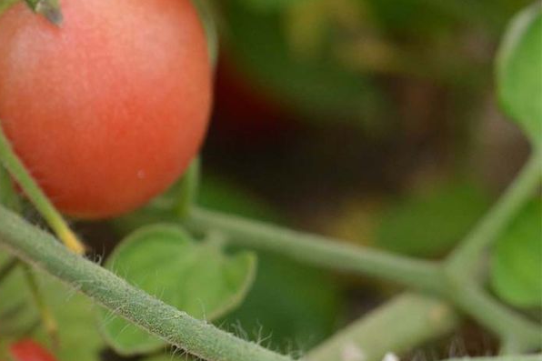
please estimate depth for the small green leaflet located at column 175, row 279
In millimetres, please.

Around 199 mm

Looking at this photo, what's the depth of the tomato located at column 100, row 83? In millimetres, please.

Around 182 mm

real length of the small green leaflet located at column 175, row 279? In millimetres, please.

Around 17 mm

open gripper how much for the small green leaflet located at column 175, row 279? In millimetres, please.

Around 10 mm

how far between the small green leaflet located at column 175, row 279 and the tomato located at column 100, row 83
In millimetres, please.

Around 29 mm

